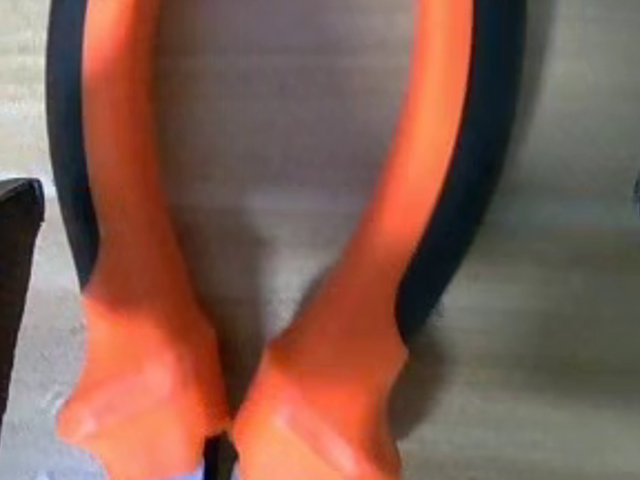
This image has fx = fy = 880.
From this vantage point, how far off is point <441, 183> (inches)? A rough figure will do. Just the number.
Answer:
4
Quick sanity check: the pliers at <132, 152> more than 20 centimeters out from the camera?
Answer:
no
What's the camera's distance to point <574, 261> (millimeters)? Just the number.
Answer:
115
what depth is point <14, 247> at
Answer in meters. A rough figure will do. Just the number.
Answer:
0.09
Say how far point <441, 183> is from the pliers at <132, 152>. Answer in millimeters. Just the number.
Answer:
39
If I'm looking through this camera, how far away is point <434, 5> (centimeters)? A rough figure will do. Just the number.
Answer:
11
